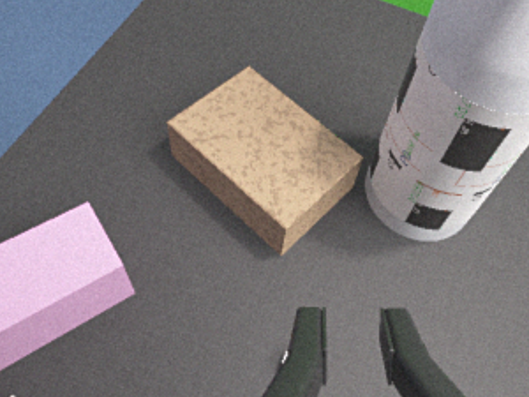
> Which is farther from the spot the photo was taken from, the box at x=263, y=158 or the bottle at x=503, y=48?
the box
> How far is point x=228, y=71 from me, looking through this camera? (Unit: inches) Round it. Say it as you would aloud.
fourteen inches
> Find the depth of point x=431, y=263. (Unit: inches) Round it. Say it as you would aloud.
twelve inches
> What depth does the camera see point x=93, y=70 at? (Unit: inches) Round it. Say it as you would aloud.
fourteen inches
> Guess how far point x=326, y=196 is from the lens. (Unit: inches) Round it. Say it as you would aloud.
eleven inches
